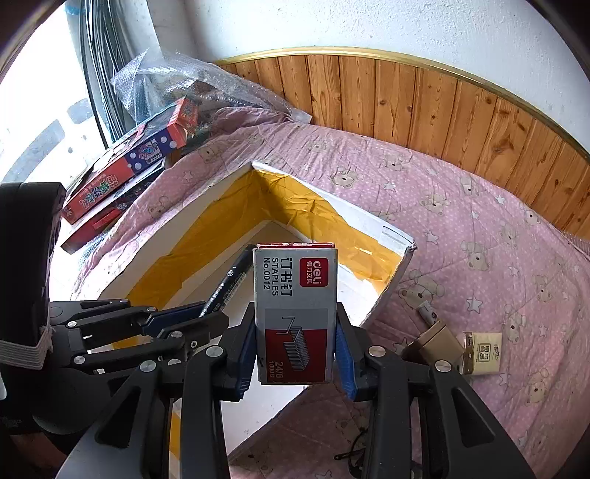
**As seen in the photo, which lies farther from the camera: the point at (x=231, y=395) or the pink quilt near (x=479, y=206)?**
the pink quilt near (x=479, y=206)

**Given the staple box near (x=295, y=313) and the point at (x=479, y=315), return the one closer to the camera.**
the staple box near (x=295, y=313)

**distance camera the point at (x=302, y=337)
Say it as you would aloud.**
four inches

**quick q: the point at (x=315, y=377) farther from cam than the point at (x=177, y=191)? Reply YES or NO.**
NO

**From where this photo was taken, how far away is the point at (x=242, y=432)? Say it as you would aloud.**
eight inches

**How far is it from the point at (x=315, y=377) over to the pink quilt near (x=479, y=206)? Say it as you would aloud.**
eighteen inches

